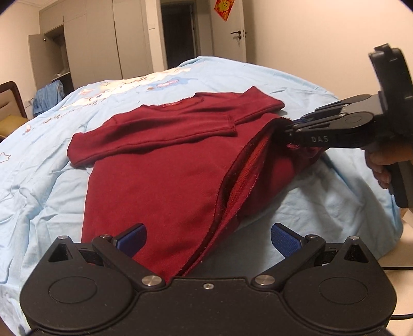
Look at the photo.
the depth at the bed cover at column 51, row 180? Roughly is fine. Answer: 24cm
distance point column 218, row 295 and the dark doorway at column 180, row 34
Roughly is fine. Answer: 471cm
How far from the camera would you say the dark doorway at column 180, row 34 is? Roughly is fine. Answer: 340cm
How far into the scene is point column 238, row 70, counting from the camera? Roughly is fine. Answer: 89cm
